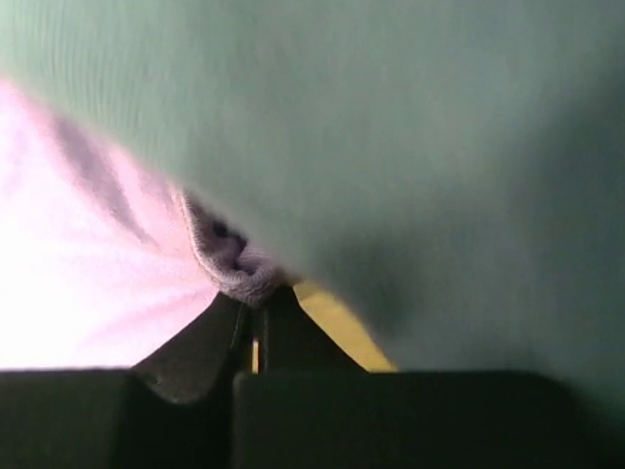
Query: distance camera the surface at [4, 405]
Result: 3.3 cm
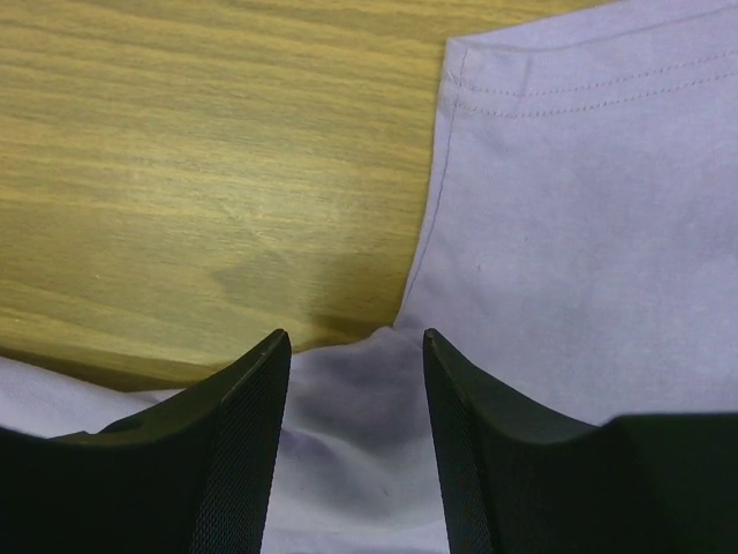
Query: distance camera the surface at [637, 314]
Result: 15.9 cm
